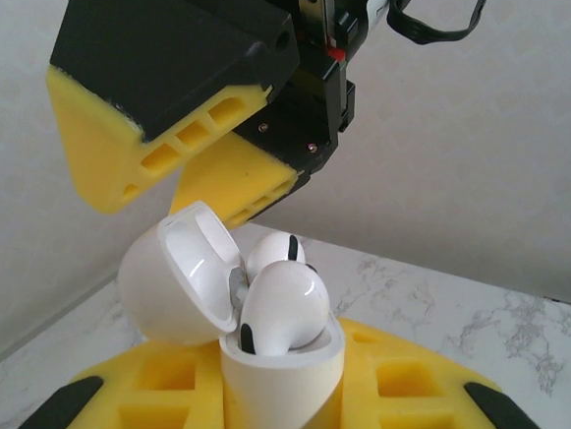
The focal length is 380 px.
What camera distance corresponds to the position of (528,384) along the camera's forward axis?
1.442ft

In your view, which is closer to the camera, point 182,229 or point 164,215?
point 182,229

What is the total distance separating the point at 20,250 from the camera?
0.48m

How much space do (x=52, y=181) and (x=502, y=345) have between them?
2.061 feet

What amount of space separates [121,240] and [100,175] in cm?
58.6

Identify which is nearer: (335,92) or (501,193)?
(335,92)

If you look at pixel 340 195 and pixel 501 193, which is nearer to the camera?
pixel 501 193

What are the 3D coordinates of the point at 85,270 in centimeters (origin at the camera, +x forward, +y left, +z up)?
(59.0, 31.3, -8.7)

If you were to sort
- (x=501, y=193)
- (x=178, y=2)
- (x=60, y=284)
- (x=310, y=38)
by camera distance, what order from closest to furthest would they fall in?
(x=178, y=2) → (x=310, y=38) → (x=60, y=284) → (x=501, y=193)

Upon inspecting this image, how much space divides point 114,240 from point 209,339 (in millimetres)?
632

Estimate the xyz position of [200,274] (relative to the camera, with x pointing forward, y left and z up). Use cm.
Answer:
(6.0, 1.3, -0.9)

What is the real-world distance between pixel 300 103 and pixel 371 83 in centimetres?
49.6

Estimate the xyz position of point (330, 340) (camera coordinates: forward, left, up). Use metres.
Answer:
(0.062, -0.007, -0.020)

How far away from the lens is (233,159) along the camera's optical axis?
0.581 ft

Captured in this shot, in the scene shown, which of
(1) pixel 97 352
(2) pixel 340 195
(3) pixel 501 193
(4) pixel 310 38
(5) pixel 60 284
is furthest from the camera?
(2) pixel 340 195

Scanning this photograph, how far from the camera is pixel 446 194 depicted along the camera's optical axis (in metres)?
0.63

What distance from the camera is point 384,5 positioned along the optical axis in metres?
0.15

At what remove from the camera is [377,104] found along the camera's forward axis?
0.62 metres

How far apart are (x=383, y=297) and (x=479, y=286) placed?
0.507 ft

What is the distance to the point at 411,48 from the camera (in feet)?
1.86

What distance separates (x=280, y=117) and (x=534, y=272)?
620mm

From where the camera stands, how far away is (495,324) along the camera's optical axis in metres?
0.52

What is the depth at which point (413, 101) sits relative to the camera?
59.6 cm
